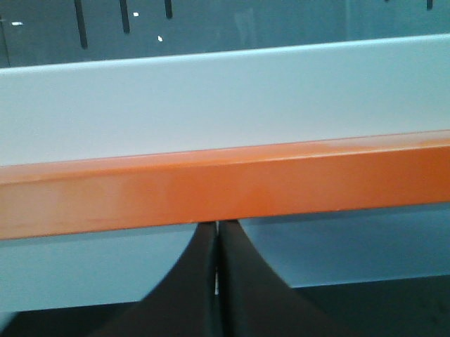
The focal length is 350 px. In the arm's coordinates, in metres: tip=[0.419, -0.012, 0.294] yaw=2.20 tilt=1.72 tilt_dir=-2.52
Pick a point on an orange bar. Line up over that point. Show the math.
Orange bar: pixel (225, 184)
Where the gripper would land: (217, 239)
Offset right in the image: about 0.004 m
Offset up in the image: about -0.012 m (measured parallel to the ground, though from here the point appears above the landing spot)
Image right, in the arm's axes = (cos(yaw), sin(yaw)) = (cos(2.20), sin(2.20)) = (-0.589, 0.808)
Image up, in the arm's axes = (-sin(yaw), cos(yaw)) = (-0.808, -0.589)
Move = offset right * image right + offset up * image up = 0.004 * (-0.589, 0.808) + (-0.012) * (-0.808, -0.589) = (0.007, 0.010) m
Target = tip + move = (0.419, -0.012) + (0.007, 0.010) = (0.426, -0.002) m
Length of the move = sqrt(0.007^2 + 0.010^2) = 0.012 m
Lined up before the move (within 0.02 m)? 0.012 < 0.02, so yes
